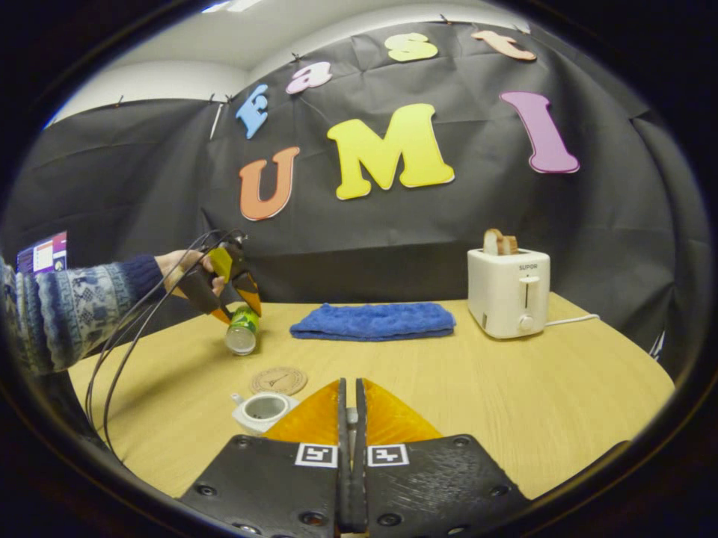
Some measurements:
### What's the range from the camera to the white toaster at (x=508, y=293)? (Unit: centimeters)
Depth: 32.9 centimeters.

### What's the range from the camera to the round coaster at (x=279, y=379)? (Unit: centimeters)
Depth: 31.9 centimeters.

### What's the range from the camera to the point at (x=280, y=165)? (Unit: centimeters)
Depth: 79.3 centimeters.

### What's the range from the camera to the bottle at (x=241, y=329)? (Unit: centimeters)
Depth: 40.0 centimeters.

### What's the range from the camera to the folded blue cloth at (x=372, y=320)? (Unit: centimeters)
Depth: 50.6 centimeters.

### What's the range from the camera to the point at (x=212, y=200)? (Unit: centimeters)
Depth: 95.9 centimeters.

